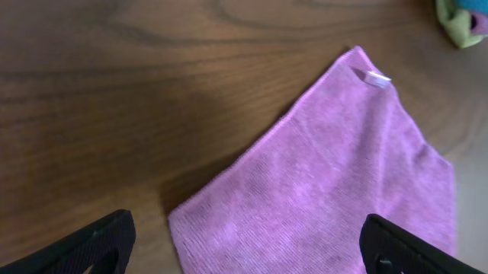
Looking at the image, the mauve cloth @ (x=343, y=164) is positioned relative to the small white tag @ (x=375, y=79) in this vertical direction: down.
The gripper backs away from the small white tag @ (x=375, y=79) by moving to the left.
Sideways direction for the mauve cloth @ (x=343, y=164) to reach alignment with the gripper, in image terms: left.
